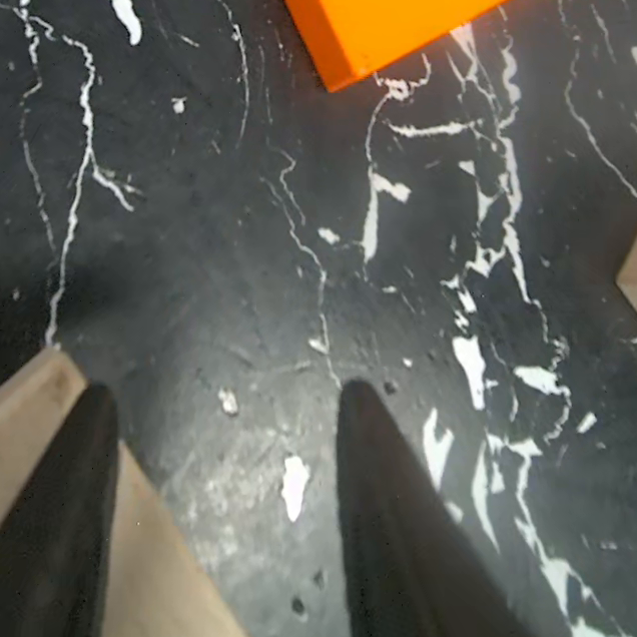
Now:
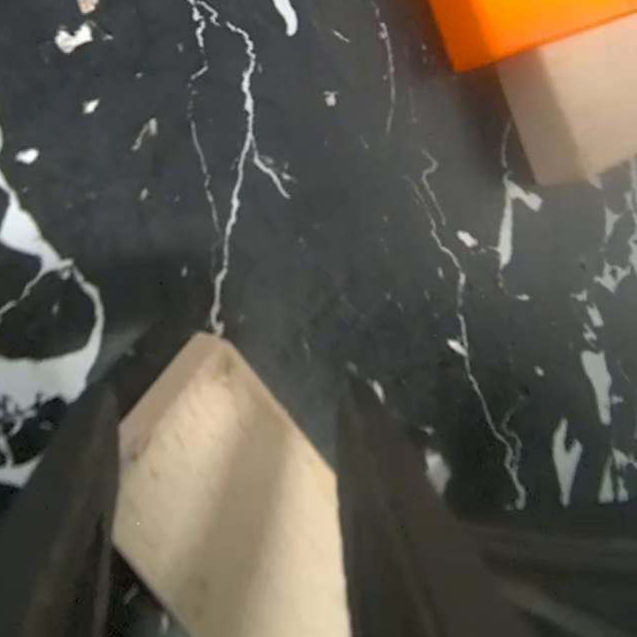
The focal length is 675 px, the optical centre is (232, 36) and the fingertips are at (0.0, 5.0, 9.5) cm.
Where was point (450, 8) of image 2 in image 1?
[304, 8]
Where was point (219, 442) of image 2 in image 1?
[34, 459]
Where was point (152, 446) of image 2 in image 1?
out of view
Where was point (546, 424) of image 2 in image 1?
[415, 415]
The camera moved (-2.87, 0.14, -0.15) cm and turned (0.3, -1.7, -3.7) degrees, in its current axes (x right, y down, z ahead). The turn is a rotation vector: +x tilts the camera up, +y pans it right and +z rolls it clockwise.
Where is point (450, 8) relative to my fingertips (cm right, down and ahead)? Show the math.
Same point in image 1: (304, 8)
Lens distortion: small
With the camera's turn undone = (304, 8) rotated by (-0.3, 1.7, 3.7) degrees = (326, 17)
Parallax in x = 326 - 450 = -124 px
Pixels from centre = 326 - 232 = 94 px
Depth = (focal length * move right - pixels from centre * move ahead) / parallax = (675 * (-2.87) - 94 * (-0.15)) / (-124) = (-1937.25 - (-14.1)) / (-124) = -1923.15 / (-124) = 15.5 cm
Right of the camera = (x - centre x) * depth / focal length = (450 - 232) * 15.5 / 675 = 5.0 cm
Down from the camera = (y - centre y) * depth / focal length = (8 - 36) * 15.5 / 675 = -0.6 cm
Offset = (right, down, depth) - fingertips = (5.0, -0.6, 15.5) - (0.0, 5.0, 9.5) = (5.0, -5.6, 6.0) cm
Between the fingers? no
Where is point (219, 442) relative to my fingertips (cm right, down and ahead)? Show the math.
Same point in image 1: (34, 459)
Lens distortion: small
With the camera's turn undone = (34, 459) rotated by (-0.3, 1.7, 3.7) degrees = (28, 447)
Parallax in x = 28 - 219 = -191 px
Pixels from centre = 28 - 232 = -204 px
Depth = (focal length * move right - pixels from centre * move ahead) / parallax = (675 * (-2.87) - (-204) * (-0.15)) / (-191) = (-1937.25 - 30.6) / (-191) = -1967.85 / (-191) = 10.3 cm
Right of the camera ≈ -0.2 cm
Down from the camera ≈ 5.8 cm
Offset = (right, down, depth) - fingertips = (-0.2, 5.8, 10.3) - (0.0, 5.0, 9.5) = (-0.2, 0.8, 0.8) cm
Between the fingers? maybe
